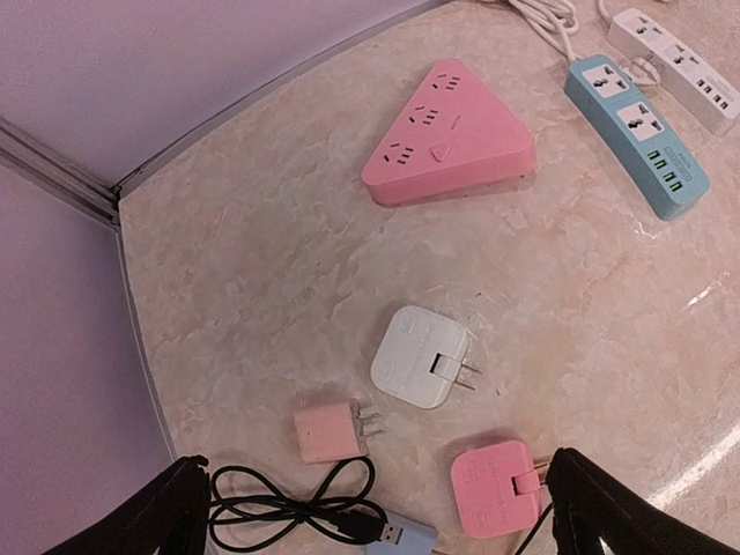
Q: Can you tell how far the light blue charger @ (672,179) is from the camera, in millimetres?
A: Around 251 mm.
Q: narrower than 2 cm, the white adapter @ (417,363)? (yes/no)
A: No.
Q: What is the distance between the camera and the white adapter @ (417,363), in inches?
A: Around 10.9 in.
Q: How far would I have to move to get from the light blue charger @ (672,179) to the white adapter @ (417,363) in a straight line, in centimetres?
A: Around 24.4 cm.
